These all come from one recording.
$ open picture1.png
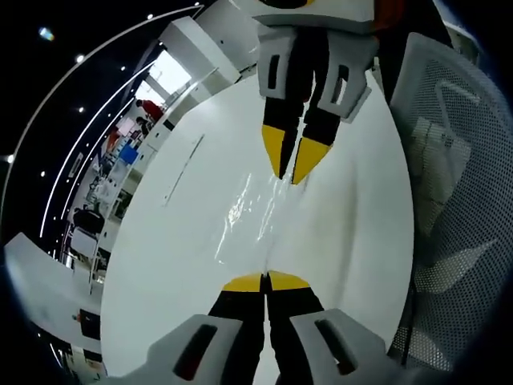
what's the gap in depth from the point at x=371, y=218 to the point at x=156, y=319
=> 91 mm
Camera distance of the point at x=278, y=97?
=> 110 mm
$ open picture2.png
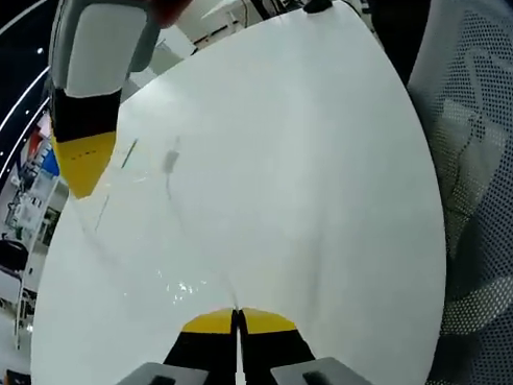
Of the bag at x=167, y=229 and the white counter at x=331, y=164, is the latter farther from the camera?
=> no
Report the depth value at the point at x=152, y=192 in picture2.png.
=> 339 mm
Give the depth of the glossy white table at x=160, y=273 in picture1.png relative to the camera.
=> 331 mm
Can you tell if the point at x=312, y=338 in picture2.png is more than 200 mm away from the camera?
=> no
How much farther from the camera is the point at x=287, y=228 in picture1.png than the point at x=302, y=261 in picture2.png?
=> 52 mm
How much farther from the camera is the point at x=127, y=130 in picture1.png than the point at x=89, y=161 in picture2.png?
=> 3252 mm
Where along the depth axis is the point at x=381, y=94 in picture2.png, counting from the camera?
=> 217 mm
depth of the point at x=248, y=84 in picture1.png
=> 670 mm
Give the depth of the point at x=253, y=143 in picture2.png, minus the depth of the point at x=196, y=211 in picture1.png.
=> -87 mm
